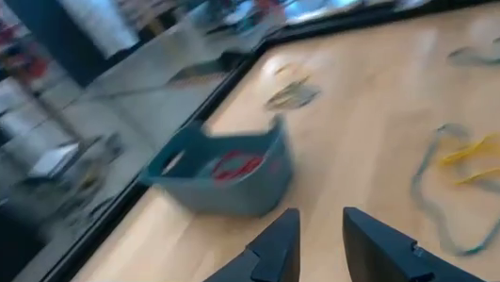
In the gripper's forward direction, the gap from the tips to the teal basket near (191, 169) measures 26.8 cm.
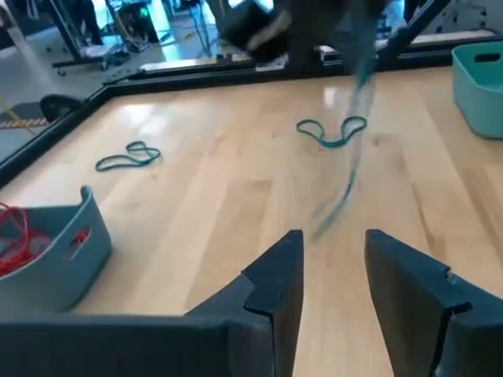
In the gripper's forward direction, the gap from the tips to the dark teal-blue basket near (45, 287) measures 10.2 cm.
